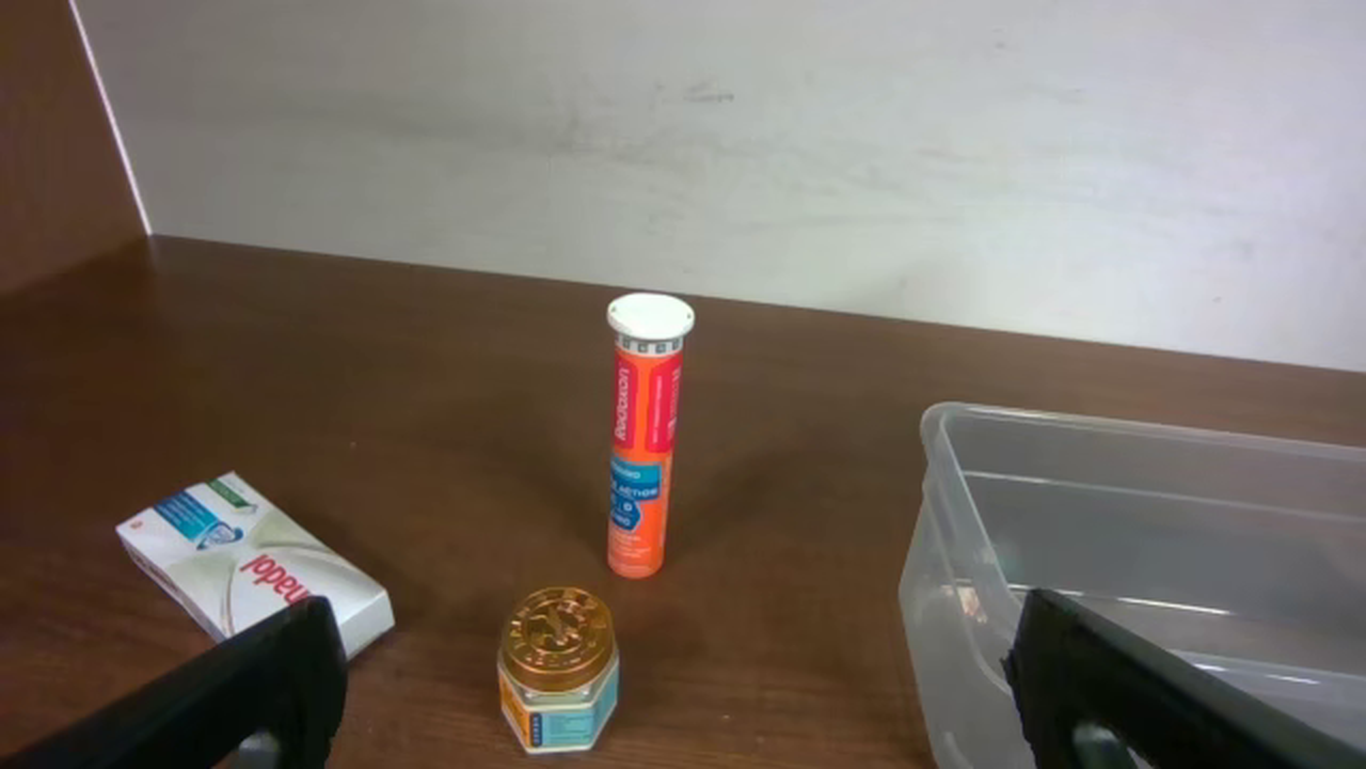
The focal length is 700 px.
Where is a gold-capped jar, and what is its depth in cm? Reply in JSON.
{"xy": [558, 650], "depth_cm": 23.6}
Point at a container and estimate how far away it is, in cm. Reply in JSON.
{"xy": [647, 317], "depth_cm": 27.7}
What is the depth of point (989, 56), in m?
0.52
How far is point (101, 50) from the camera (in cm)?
58.6
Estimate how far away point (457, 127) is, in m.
0.58
